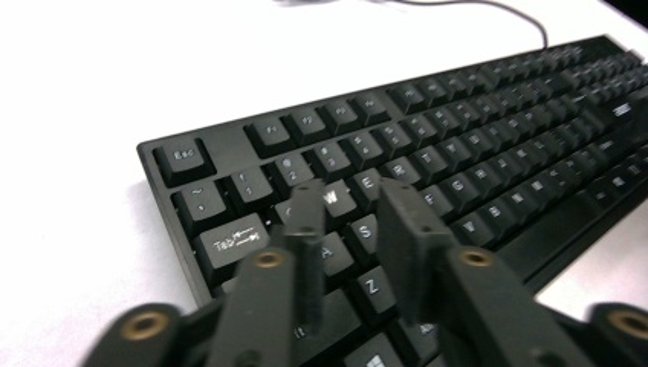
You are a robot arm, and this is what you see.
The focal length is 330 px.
**Checking: how far is point column 77, row 331 from my camera right now? Report lengths in cm. Number only.**
10.6

**Estimate depth: point column 564, row 161. Report lengths in cm. Number only.**
19.0

**which one closer to camera, point column 31, row 236 or point column 395, row 42?**
point column 31, row 236

**Need depth of point column 558, row 42 from the camera. Report lengths in cm. Number only.**
33.1

**What's nearer the camera in this picture, point column 350, row 350 or point column 307, row 45?**
point column 350, row 350

**What's the 3D distance point column 395, row 42 to point column 350, row 350? Report lengths in cm. Number only.**
22.7

**Q: distance between point column 77, row 331 and point column 564, row 161? Report lengths in cm. Number only.**
24.2

